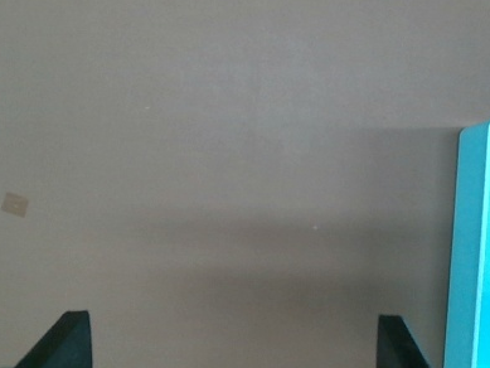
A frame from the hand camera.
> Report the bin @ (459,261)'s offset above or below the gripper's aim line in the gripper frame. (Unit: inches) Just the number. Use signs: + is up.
-4.2
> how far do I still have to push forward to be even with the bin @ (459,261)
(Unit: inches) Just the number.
14.1
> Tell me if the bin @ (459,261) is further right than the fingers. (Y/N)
Y
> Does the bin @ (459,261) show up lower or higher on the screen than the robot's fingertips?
higher
